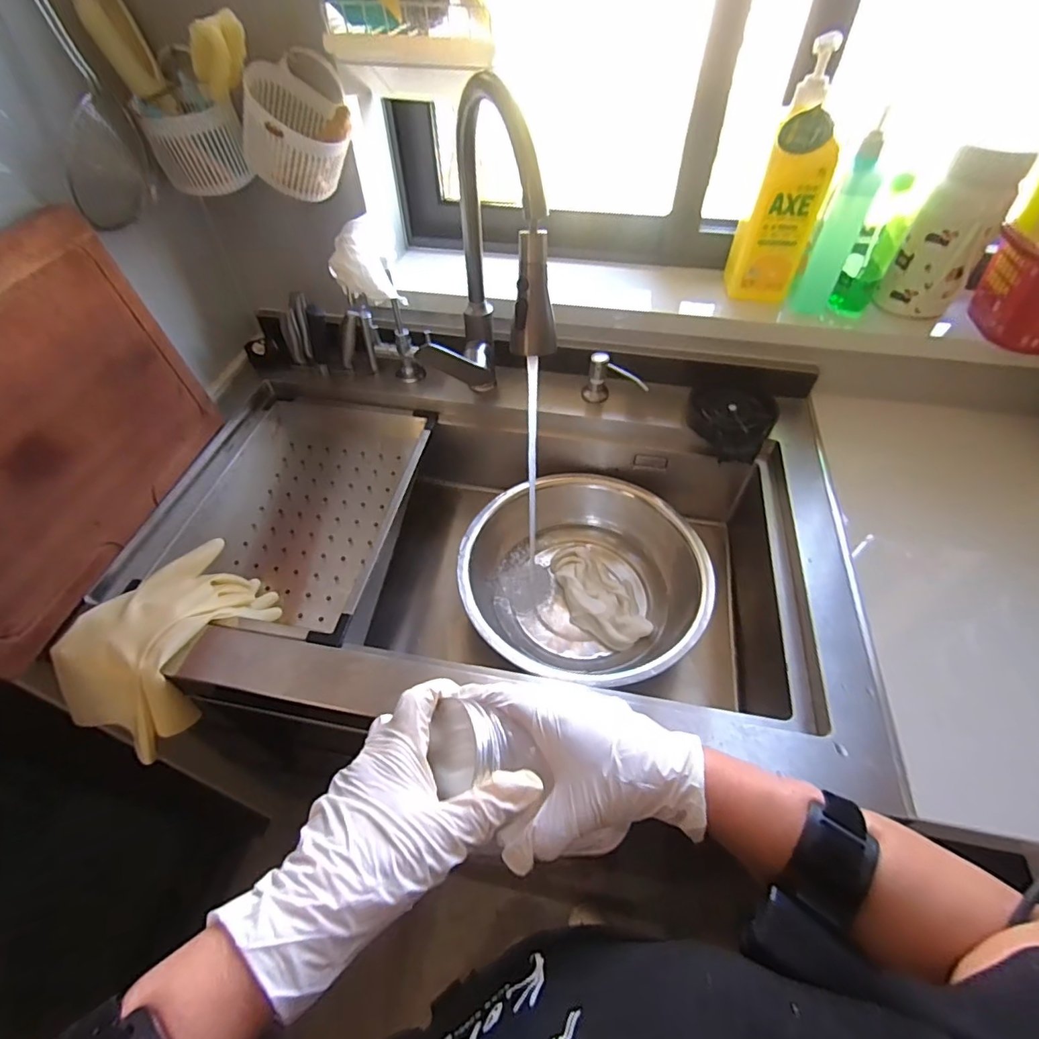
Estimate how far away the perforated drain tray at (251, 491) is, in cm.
75.6
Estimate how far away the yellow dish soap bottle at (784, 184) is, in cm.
67.9
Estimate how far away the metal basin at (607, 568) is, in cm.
74.1
